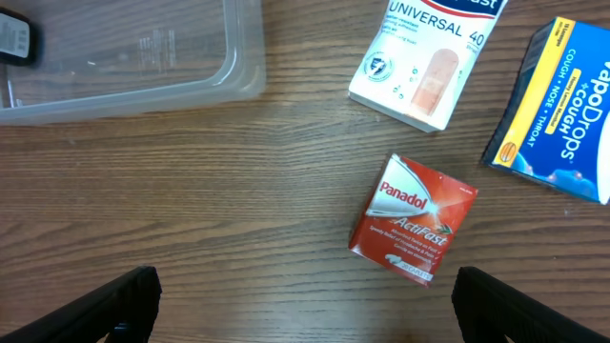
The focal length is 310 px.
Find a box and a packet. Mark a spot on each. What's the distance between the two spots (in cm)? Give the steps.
Box: pixel (420, 201), depth ~ 24.0 cm
Packet: pixel (426, 46), depth ~ 22.1 cm
Gap in the image plane ~ 11.3 cm
Depth gap = 24.0 - 22.1 = 1.9 cm
Straight-line distance = sqrt(gap in the image plane**2 + depth gap**2) = sqrt(11.3**2 + 1.9**2) = 11.5 cm
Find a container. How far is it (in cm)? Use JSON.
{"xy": [140, 56], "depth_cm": 31.1}
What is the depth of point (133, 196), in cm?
32.4
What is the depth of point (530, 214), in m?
0.252
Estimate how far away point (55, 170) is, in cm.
34.1
